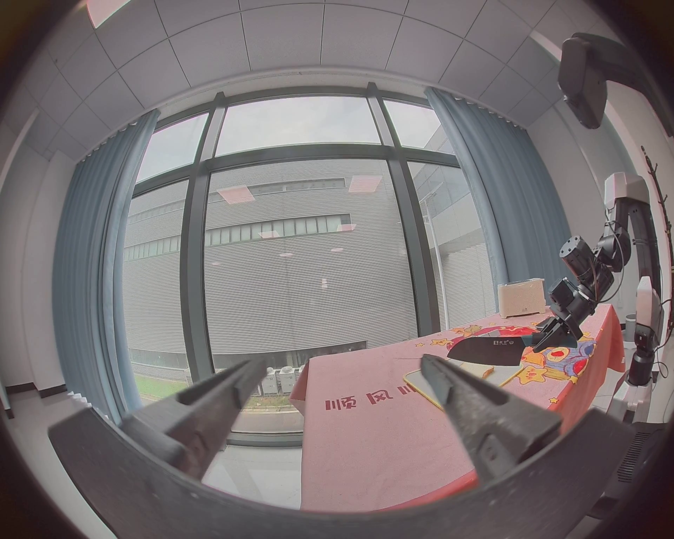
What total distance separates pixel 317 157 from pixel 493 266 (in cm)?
151.8

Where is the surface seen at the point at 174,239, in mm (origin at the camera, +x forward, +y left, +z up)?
(1010, 1161, 199)

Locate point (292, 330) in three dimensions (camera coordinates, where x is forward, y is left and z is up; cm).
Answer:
(108.3, 28.8, -39.3)

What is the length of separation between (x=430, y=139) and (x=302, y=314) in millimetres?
1882

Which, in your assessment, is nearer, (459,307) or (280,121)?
(459,307)

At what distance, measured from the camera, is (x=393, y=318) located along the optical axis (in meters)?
1.16

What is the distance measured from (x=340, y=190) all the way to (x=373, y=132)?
0.71 metres

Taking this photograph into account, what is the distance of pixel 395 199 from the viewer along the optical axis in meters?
1.28

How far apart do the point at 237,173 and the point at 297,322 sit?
1172mm

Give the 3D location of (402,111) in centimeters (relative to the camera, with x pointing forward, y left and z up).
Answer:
(142.7, -63.7, 157.3)

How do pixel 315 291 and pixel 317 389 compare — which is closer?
pixel 317 389

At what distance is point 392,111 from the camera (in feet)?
4.60

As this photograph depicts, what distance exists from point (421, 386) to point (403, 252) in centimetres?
99.8

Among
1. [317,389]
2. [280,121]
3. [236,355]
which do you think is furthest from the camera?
[280,121]

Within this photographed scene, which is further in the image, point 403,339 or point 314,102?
point 314,102

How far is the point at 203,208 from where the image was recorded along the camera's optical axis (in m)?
1.08

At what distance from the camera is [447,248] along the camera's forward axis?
4.029 feet

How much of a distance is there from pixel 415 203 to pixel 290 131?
1.17 m

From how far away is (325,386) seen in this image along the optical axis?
1.384 ft

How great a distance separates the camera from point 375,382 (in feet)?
1.36

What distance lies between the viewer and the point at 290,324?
42.79 inches

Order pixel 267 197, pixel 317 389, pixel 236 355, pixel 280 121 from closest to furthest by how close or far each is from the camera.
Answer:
pixel 317 389 < pixel 236 355 < pixel 267 197 < pixel 280 121

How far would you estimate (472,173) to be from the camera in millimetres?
1137
